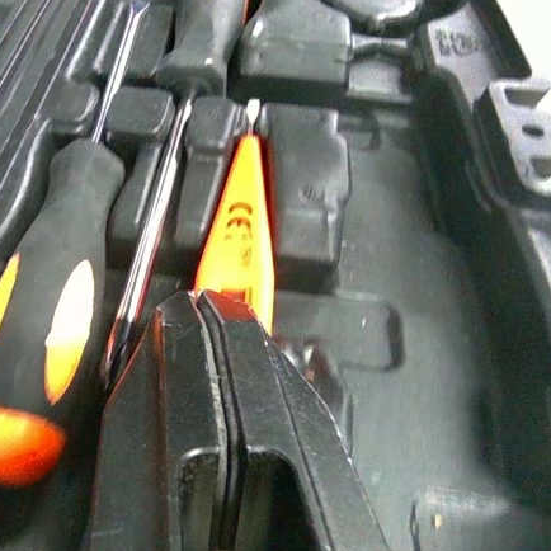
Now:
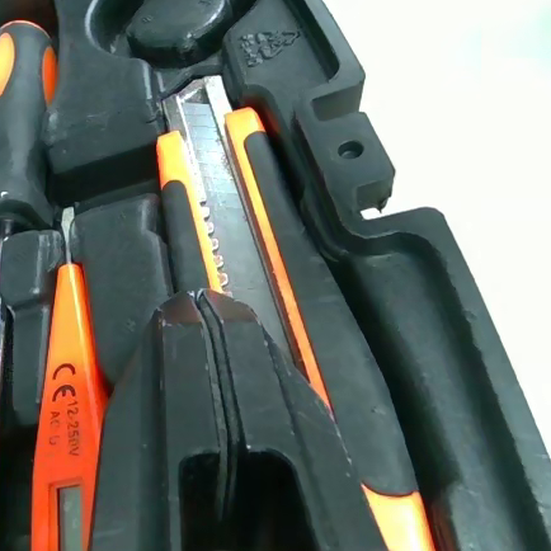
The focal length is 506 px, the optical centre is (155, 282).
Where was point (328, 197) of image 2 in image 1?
[505, 158]
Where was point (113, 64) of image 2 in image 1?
[319, 8]
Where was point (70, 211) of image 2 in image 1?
[256, 101]
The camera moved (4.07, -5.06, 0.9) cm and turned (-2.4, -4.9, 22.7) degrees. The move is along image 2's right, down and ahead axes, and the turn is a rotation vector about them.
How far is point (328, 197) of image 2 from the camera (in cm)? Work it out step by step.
Same point in image 1: (505, 158)
Lens distortion: too large to triangulate
Depth ≈ 10.4 cm
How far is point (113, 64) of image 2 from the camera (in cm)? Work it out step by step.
Same point in image 1: (319, 8)
Lens distortion: small
Without the rotation = (319, 8) rotated by (2.4, 4.9, -22.7) degrees = (242, -80)
Parallax in y = -80 - 64 = -144 px
Pixels from centre = -80 - 282 = -362 px
Depth = (focal length · move down - pixels from centre · move ahead) / parallax = (506 · (-5.06) - (-362) · 0.9) / (-144) = (-2560.36 - (-325.8)) / (-144) = -2234.56 / (-144) = 15.5 cm
